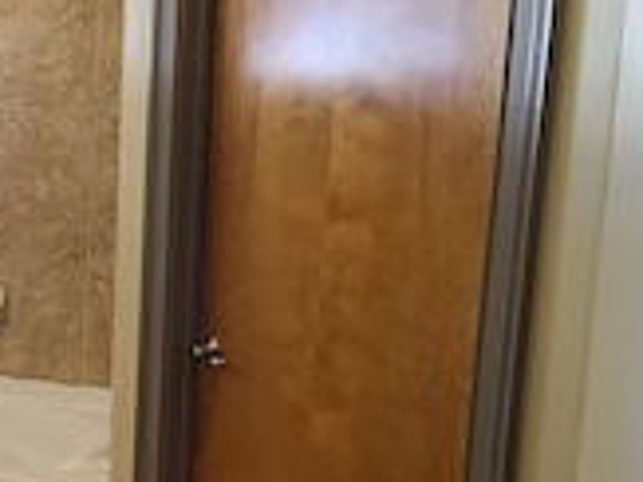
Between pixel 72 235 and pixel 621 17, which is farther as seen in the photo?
pixel 72 235

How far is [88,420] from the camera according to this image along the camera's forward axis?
10.9 feet

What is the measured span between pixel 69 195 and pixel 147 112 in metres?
1.22

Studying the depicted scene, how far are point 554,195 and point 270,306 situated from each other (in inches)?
29.5

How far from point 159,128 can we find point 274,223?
32 centimetres

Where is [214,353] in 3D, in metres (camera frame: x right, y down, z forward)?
(-0.24, 0.25, 2.35)

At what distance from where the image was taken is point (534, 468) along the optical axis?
1667 millimetres

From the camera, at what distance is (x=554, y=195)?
5.37 ft

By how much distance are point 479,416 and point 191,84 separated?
0.94 meters

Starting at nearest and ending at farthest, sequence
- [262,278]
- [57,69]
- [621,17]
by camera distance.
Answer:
[621,17] → [262,278] → [57,69]

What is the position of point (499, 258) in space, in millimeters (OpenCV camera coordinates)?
(233, 28, 1698)

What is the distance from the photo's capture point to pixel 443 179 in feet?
6.28

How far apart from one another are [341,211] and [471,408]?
49 cm

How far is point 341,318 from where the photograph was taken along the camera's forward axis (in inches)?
82.6

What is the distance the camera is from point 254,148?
7.35 ft

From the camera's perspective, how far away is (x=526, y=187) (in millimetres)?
1655

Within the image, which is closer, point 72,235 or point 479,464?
point 479,464

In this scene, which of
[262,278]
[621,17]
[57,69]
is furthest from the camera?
[57,69]

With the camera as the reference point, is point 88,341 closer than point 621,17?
No

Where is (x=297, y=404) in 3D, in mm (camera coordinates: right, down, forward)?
(-62, 332, 2197)

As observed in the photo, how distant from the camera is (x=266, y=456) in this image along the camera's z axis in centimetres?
227

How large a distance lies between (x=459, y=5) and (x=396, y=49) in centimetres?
15

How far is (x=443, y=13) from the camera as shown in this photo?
1.90 m
